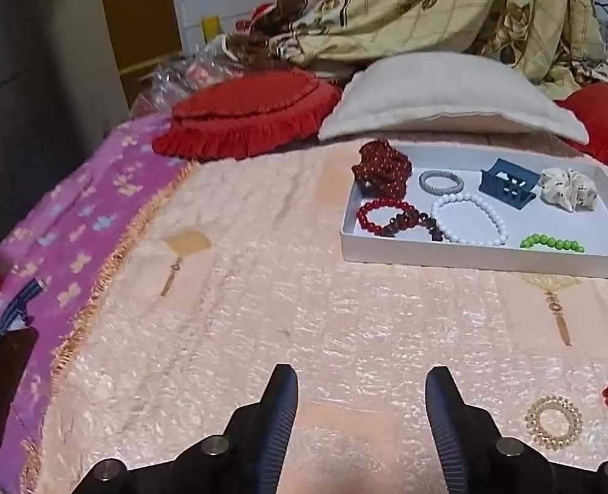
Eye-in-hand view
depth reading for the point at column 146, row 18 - 1.161 m.
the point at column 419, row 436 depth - 0.212 m.
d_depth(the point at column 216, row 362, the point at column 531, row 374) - 0.061 m.
